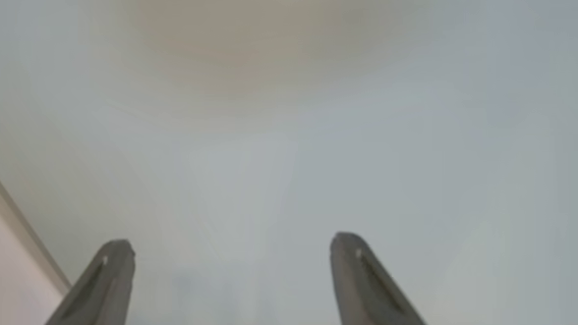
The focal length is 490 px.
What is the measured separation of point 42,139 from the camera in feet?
0.69

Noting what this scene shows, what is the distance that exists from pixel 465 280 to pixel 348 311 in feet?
0.98

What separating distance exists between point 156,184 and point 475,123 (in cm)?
16.6

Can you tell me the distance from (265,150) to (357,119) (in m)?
0.05

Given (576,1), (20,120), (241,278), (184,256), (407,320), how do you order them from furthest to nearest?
(241,278), (184,256), (576,1), (20,120), (407,320)

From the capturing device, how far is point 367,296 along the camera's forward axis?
0.08 m

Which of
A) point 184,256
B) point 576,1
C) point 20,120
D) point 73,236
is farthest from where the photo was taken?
point 184,256

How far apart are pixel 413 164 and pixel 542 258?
0.16m

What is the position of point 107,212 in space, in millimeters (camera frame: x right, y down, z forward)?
(-97, 27, 247)

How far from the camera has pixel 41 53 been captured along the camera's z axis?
0.18 metres

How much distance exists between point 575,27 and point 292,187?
15.0 centimetres

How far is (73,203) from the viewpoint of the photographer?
23.8cm

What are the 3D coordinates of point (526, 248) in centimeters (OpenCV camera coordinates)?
(16.3, 6.1, 34.6)

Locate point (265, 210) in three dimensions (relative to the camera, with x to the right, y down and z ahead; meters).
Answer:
(-0.013, 0.028, 0.268)

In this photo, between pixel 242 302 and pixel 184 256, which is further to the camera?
pixel 242 302

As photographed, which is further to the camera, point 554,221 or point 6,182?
point 554,221

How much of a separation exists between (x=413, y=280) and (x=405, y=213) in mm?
76

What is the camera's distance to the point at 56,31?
0.18 metres

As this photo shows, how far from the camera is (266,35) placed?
200 mm

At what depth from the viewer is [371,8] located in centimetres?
20.2

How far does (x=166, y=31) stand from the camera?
189 mm

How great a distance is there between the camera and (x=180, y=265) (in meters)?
0.29

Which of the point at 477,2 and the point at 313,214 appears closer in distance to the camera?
the point at 477,2
